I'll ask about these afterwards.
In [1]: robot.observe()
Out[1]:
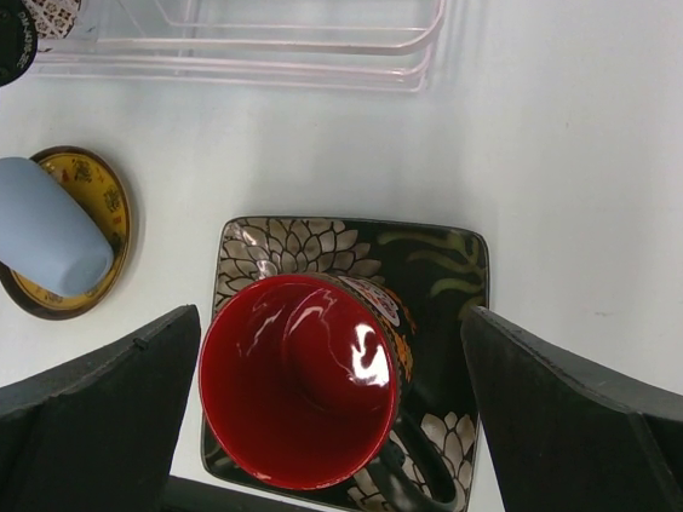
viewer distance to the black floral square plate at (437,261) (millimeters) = 310
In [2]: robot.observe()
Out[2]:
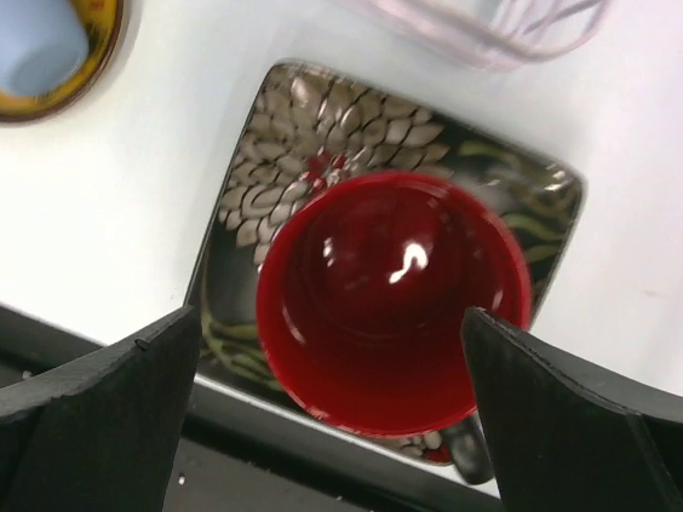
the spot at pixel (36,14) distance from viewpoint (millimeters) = 238
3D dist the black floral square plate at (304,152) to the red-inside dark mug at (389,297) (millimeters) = 97
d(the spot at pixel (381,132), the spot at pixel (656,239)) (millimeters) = 177
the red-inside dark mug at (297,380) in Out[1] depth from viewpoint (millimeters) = 323
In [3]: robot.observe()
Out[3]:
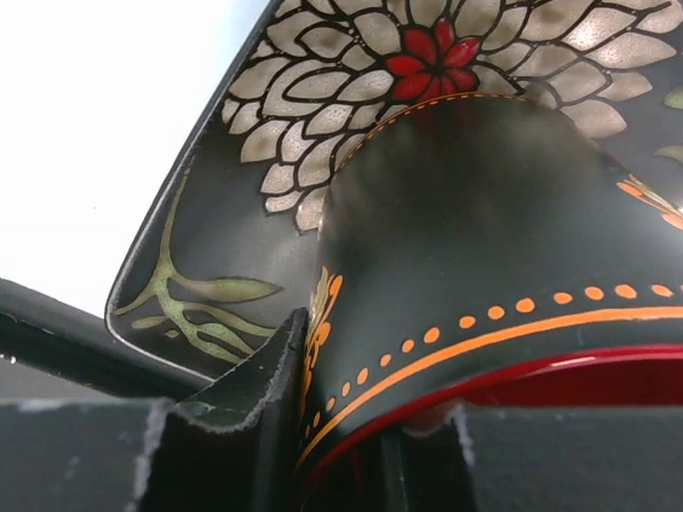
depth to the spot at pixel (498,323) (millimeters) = 72
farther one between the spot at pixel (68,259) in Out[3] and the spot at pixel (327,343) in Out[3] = spot at pixel (68,259) in Out[3]
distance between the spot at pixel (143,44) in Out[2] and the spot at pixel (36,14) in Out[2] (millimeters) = 58
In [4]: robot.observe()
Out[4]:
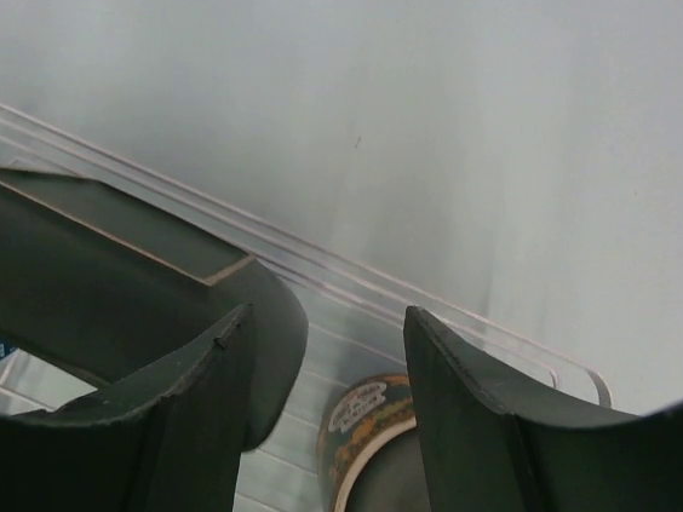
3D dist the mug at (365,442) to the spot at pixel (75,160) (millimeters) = 288
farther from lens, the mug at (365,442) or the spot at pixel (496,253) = spot at pixel (496,253)
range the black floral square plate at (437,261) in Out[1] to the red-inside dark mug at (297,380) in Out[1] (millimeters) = 124
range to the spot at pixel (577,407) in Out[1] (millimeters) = 82
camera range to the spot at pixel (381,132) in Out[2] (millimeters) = 269
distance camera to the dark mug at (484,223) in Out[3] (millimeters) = 91
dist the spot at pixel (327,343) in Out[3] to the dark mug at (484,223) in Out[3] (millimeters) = 39
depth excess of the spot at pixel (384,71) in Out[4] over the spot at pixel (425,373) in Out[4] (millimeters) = 251
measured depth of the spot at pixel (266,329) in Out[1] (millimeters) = 287
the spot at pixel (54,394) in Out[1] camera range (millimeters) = 80
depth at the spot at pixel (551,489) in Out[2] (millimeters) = 90
